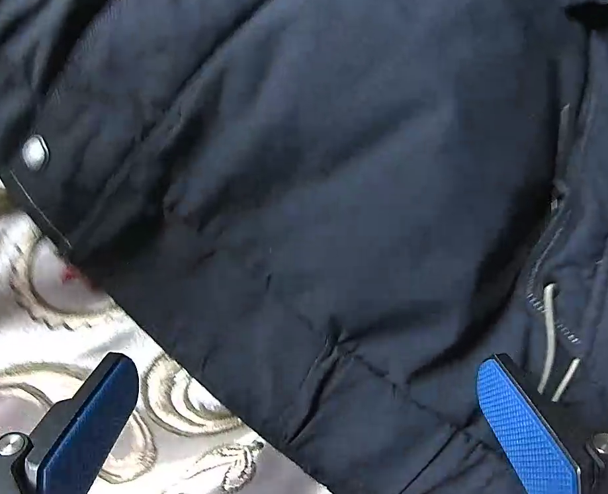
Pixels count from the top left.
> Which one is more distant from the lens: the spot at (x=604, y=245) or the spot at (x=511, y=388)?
The spot at (x=604, y=245).
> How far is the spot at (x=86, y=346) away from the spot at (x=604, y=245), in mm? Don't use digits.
One hundred ninety-six millimetres.
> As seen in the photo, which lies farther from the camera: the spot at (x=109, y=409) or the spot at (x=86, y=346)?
The spot at (x=86, y=346).
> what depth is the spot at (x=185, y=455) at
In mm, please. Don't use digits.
One hundred seventeen millimetres.
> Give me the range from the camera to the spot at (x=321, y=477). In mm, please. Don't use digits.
One hundred eighteen millimetres.
